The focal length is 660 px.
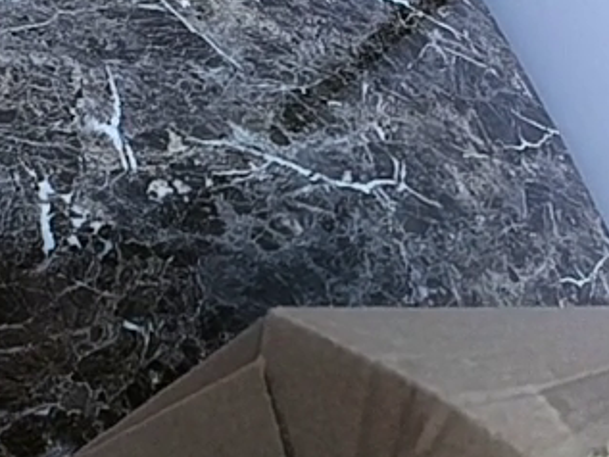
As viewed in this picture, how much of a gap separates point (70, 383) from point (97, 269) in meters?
0.058

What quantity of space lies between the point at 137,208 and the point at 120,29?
126 mm

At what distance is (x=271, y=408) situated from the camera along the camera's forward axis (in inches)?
4.25

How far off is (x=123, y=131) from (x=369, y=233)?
0.183m

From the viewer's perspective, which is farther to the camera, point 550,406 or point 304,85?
point 304,85

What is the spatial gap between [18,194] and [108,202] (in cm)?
4.9

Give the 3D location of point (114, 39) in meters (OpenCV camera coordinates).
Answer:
(-0.116, -0.114, 0.379)

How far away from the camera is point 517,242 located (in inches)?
22.81

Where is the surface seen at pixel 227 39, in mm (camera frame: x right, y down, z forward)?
(-55, -132, 448)

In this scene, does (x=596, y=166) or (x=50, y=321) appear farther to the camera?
(x=596, y=166)

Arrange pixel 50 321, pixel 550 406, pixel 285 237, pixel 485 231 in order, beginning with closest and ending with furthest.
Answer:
pixel 550 406, pixel 50 321, pixel 285 237, pixel 485 231

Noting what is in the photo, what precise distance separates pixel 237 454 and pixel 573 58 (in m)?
0.879

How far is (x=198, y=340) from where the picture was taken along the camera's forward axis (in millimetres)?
321

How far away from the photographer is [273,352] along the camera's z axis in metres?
0.111

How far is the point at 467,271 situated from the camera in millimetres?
505

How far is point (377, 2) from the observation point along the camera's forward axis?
2.077 ft

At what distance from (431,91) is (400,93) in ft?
0.183

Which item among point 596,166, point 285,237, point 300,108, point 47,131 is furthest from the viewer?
point 596,166

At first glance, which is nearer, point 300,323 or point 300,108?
point 300,323

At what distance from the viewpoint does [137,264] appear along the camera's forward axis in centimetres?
31.9

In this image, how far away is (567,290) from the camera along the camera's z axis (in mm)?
605

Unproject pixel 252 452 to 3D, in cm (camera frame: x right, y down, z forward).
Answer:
(-0.9, 3.9, 11.0)

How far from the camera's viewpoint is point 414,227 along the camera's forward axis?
484 millimetres
